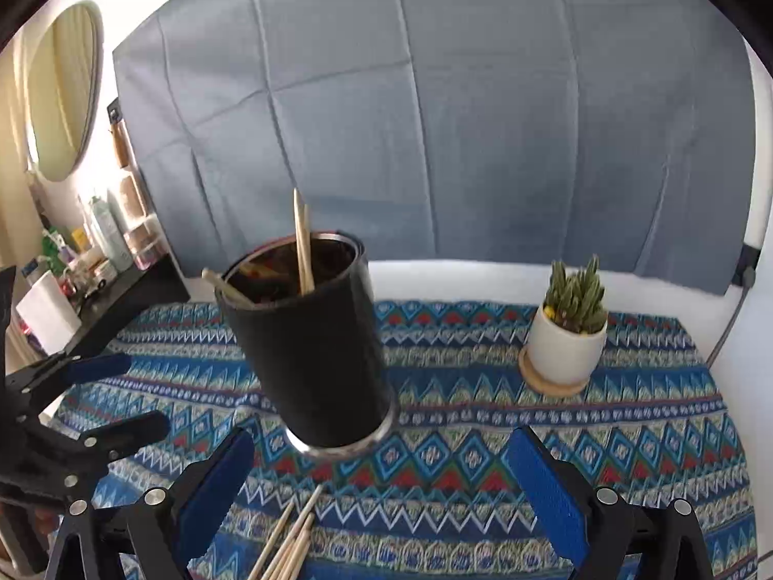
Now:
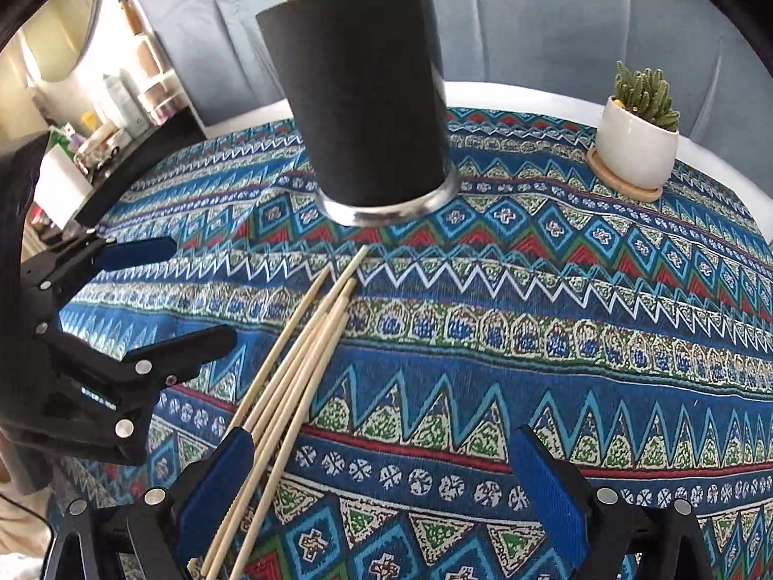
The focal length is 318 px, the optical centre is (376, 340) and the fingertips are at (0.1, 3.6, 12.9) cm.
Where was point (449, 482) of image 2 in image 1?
out of view
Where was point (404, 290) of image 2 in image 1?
[348, 526]
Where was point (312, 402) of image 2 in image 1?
out of view
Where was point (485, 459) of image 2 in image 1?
out of view
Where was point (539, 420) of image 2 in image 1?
out of view
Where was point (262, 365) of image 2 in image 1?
[253, 569]
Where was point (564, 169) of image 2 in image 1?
[493, 383]
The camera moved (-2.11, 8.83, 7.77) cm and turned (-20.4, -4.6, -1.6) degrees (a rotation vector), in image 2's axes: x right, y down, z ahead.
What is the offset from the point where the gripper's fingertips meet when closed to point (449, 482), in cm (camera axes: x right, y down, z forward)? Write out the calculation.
Same point in image 1: out of view, so can't triangulate
Depth by eye: about 12.8 cm
Right of the camera: about 3.2 cm
Down from the camera: about 6.3 cm
From the fingertips = (right, down, depth) - fingertips = (3.2, 6.3, 12.8) - (0.1, 3.6, 12.9) = (3.1, 2.7, -0.1) cm
If I closed now, would that point be between the fingertips? no
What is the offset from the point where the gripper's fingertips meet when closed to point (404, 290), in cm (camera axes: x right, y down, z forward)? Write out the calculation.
Same point in image 1: (348, 526)
Lens distortion: too large to triangulate
Depth by eye: about 18.0 cm
Right of the camera = (x - centre x) * depth / focal length = (404 - 376) * 18.0 / 318 = 1.6 cm
Down from the camera = (y - centre y) * depth / focal length = (290 - 340) * 18.0 / 318 = -2.8 cm
From the fingertips = (right, down, depth) - fingertips = (1.6, -2.8, 18.0) - (0.1, 3.6, 12.9) = (1.5, -6.4, 5.1) cm
If I closed now, would that point be between the fingertips? no
